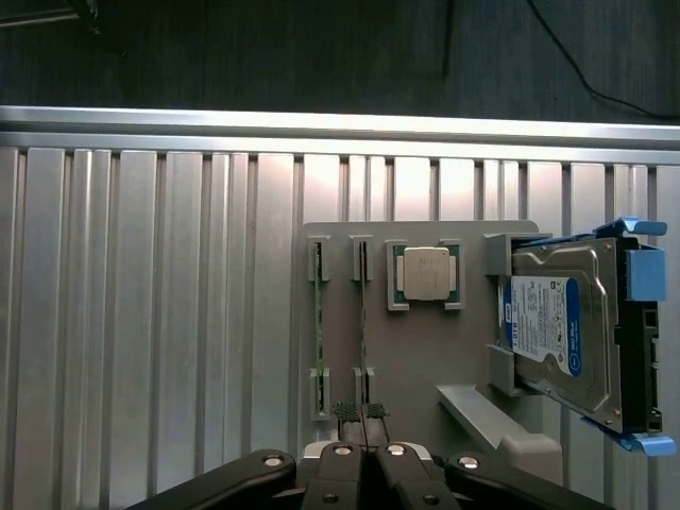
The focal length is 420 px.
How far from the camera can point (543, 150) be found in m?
0.37

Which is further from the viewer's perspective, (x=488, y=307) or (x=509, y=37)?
(x=509, y=37)

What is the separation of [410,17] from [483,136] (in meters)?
1.09

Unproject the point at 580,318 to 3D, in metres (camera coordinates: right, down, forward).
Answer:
(0.140, 0.034, 0.240)

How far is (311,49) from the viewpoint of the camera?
1.24m

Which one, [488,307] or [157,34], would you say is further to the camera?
[157,34]

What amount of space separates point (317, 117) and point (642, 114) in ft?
4.49

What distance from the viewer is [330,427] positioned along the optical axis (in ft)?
1.14

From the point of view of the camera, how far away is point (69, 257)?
357mm

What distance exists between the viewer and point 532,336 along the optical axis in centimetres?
29.4

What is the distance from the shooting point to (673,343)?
0.37 m

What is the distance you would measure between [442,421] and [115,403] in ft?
0.92

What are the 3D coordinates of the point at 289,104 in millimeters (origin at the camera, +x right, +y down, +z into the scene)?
(-146, -458, 1230)

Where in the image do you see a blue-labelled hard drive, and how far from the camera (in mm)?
(557, 329), 264 mm

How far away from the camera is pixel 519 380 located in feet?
1.04

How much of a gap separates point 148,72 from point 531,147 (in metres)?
1.21

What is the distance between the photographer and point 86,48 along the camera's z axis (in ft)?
3.99

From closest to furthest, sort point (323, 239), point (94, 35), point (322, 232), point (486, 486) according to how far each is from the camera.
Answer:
point (486, 486)
point (323, 239)
point (322, 232)
point (94, 35)

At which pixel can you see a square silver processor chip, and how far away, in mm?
(425, 274), 344 mm
